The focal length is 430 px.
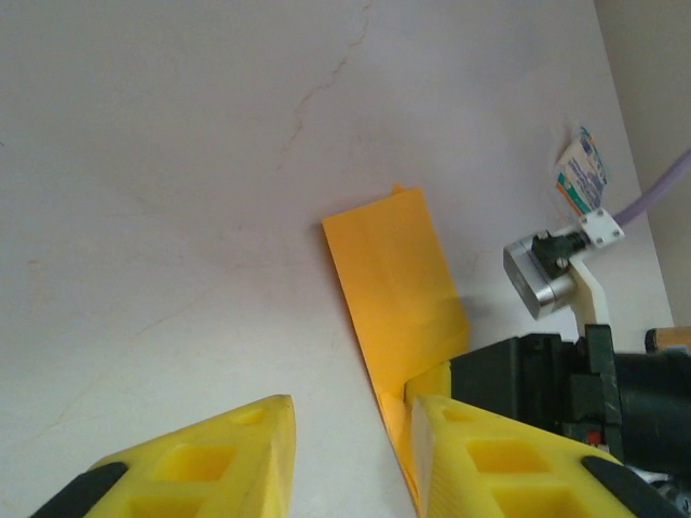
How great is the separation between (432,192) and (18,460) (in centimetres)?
25.9

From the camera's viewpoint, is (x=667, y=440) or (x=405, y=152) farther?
(x=405, y=152)

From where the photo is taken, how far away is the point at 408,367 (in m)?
0.25

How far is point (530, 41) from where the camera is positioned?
1.468 feet

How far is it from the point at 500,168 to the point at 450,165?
0.230ft

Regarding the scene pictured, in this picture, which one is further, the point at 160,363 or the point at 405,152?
the point at 405,152

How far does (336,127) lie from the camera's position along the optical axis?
0.25 m

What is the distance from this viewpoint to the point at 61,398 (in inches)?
5.89

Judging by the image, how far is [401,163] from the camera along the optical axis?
285 mm

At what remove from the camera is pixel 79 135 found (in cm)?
16.8

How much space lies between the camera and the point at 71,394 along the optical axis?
152mm

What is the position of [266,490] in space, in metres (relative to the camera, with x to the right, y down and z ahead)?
(-0.013, 0.037, 0.068)

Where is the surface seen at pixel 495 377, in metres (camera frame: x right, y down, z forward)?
(0.074, 0.059, 0.210)

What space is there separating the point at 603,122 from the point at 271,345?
21.25 inches

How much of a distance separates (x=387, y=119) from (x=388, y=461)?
211 mm

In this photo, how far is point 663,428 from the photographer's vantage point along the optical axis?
18.1 cm

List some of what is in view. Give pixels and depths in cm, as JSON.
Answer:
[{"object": "small striped card", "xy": [582, 172], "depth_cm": 44.8}]

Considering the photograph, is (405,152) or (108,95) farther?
(405,152)
